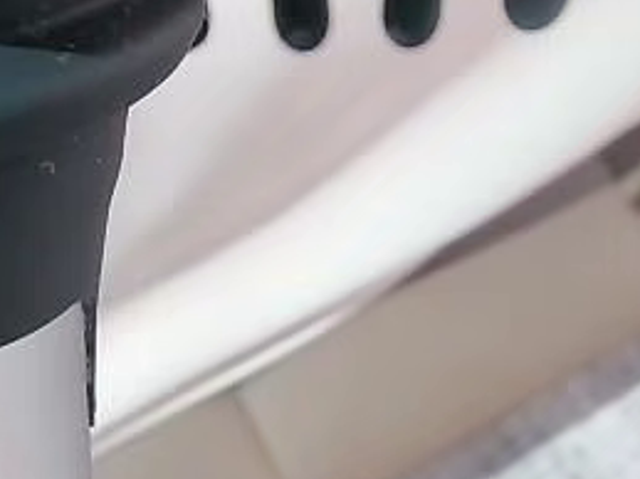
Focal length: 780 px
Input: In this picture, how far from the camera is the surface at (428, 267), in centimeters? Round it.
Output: Approximately 35 centimeters
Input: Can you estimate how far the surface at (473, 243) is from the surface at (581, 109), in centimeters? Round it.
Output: Approximately 8 centimeters
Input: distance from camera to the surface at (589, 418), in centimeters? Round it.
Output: Approximately 57 centimeters
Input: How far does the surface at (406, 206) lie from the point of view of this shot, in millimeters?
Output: Approximately 303 millimeters
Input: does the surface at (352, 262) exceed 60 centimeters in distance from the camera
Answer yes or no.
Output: No
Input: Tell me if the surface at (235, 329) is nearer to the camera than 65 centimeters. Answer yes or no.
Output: Yes
